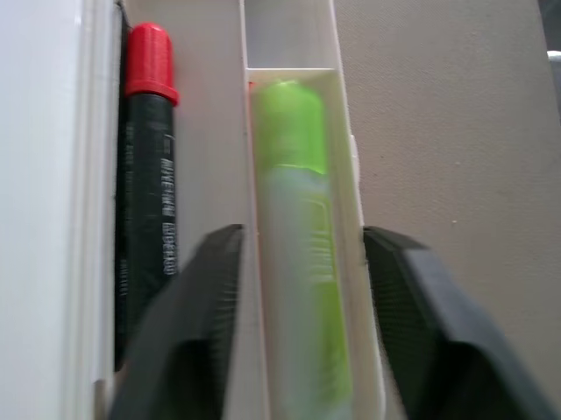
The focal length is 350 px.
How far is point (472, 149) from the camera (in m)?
0.15
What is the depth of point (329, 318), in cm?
10.6
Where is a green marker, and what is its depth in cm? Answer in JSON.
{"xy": [310, 387], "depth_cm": 10.1}
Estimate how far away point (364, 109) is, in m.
0.15
